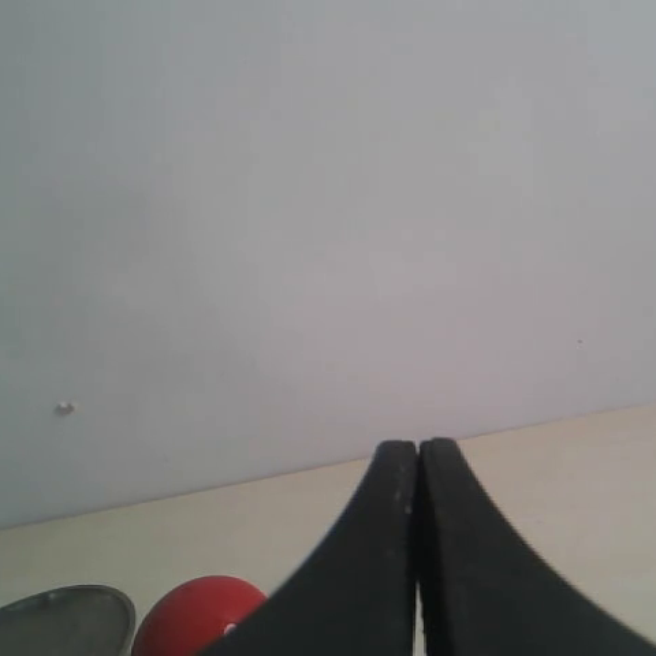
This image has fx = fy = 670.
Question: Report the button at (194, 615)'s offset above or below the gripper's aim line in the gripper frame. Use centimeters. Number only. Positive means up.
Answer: -24.6

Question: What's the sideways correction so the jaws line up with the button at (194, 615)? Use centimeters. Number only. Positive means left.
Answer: 12.9

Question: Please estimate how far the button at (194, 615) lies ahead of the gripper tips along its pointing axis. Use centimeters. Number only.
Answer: 21.9

